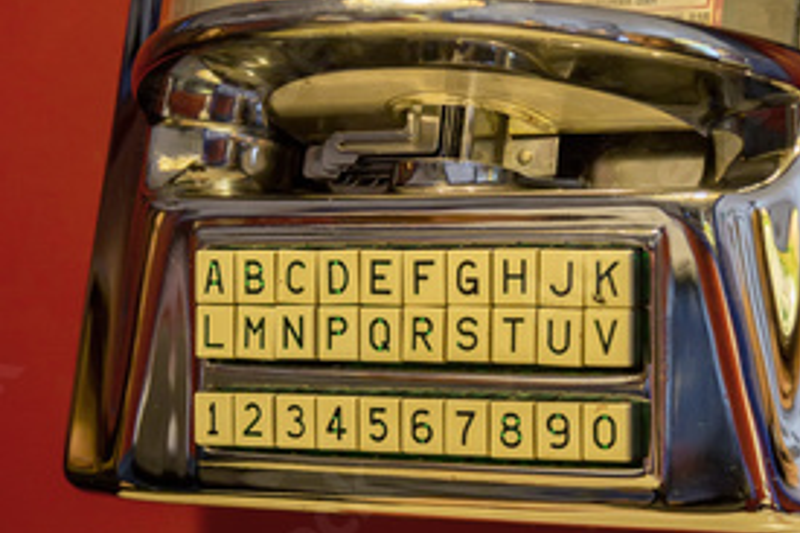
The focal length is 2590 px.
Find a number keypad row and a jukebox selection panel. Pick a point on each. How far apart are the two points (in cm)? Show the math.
Number keypad row: pixel (423, 426), depth ≈ 86.7 cm
Jukebox selection panel: pixel (429, 345), depth ≈ 86.3 cm
Difference across the image ≈ 2.7 cm
Depth difference = 86.7 - 86.3 = 0.4 cm
Total distance = √(difference across the image² + depth difference²) = √(2.7² + 0.4²) = 2.7 cm
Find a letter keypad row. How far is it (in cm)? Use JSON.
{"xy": [423, 307], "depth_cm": 86.4}
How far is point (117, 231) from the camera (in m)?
0.933
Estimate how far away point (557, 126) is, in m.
0.893
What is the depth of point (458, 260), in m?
0.858
